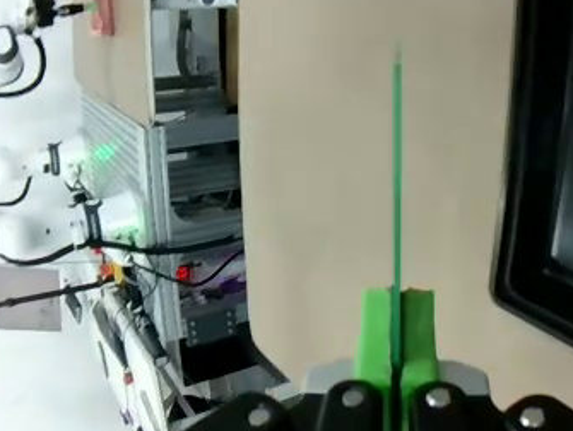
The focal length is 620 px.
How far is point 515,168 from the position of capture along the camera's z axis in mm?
260

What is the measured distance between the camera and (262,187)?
1.849 feet

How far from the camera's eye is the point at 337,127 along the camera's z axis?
0.43m

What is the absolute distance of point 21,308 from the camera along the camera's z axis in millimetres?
2646

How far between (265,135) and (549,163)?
1.033 ft

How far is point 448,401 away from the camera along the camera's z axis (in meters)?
0.10

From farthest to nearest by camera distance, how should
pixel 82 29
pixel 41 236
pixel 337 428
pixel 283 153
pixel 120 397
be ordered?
pixel 120 397
pixel 82 29
pixel 41 236
pixel 283 153
pixel 337 428

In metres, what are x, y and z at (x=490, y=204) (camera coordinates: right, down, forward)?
(0.108, -0.005, 0.314)

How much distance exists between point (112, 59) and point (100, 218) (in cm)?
45.9

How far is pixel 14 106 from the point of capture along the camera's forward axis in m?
2.76

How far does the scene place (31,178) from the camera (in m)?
2.30

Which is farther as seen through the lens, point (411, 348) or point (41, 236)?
point (41, 236)

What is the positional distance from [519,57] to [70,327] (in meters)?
3.05

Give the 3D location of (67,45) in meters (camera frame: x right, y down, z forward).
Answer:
(-1.098, -0.802, 2.802)

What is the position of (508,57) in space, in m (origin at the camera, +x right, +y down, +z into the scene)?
(0.109, -0.078, 0.282)

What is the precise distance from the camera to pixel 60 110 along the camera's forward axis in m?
2.87

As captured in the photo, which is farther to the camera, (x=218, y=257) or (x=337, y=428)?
(x=218, y=257)

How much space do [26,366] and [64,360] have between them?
207mm

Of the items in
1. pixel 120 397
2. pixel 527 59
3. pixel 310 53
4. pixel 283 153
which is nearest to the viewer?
pixel 527 59

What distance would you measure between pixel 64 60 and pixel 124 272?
5.054ft

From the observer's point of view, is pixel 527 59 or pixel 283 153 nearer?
pixel 527 59

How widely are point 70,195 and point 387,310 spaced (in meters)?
2.41

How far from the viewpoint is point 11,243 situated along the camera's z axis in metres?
1.46
